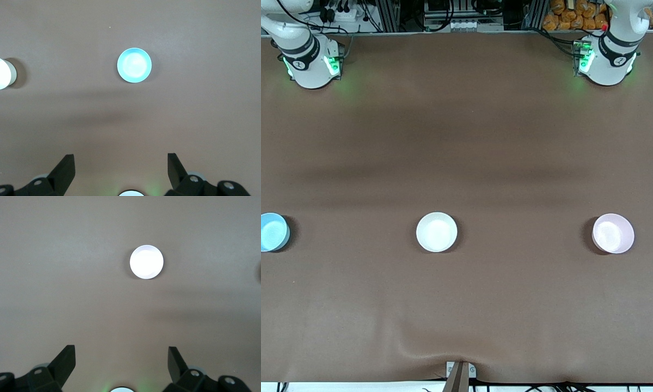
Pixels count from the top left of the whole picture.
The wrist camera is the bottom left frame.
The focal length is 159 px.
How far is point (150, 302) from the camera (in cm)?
63.4
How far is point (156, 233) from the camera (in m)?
0.59
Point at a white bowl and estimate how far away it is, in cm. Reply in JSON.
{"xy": [146, 261], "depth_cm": 60.4}
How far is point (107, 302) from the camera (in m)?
0.64
